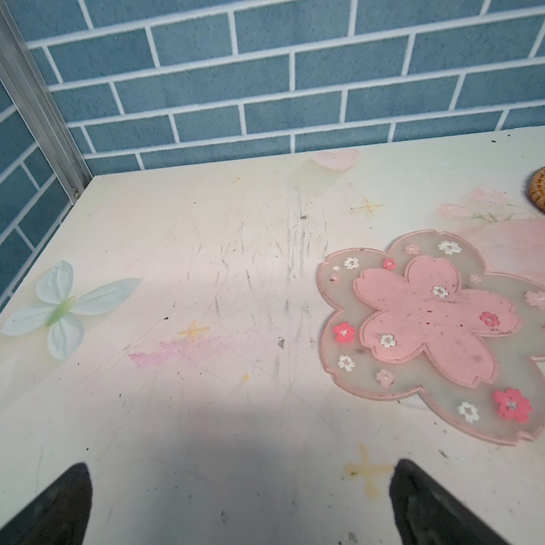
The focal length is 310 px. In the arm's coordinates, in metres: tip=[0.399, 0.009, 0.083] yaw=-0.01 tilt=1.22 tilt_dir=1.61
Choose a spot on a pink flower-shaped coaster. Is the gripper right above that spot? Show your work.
Pink flower-shaped coaster: at (443, 330)
Going straight down, the gripper lands at: (256, 518)
Offset right in the picture ≈ 0.126 m
Offset up in the picture ≈ 0.091 m
Picture right, in the arm's axes = (cos(yaw), sin(yaw)) = (cos(-0.01), sin(-0.01)) = (1.000, -0.010)
Picture up, in the arm's axes = (-sin(yaw), cos(yaw)) = (0.010, 1.000)
Move = offset right × picture right + offset up × picture up = 0.126 × (1.000, -0.010) + 0.091 × (0.010, 1.000) = (0.127, 0.090) m
New position = tip + move = (0.399, 0.009) + (0.127, 0.090) = (0.526, 0.099) m
Distance to move = √(0.127² + 0.090²) = 0.156 m
Lined up (within 0.02 m)? 0.156 ≥ 0.02, so no
